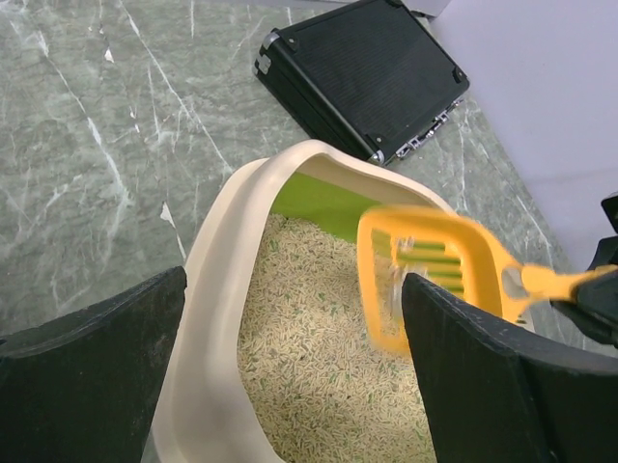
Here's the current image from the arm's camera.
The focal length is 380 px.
Find the litter box at (205, 422) in the image. Is the yellow scoop at (442, 246) to the right or left of it? Right
For the litter box at (205, 422) to reach the yellow scoop at (442, 246), which vertical direction in the image does it need to move? Up
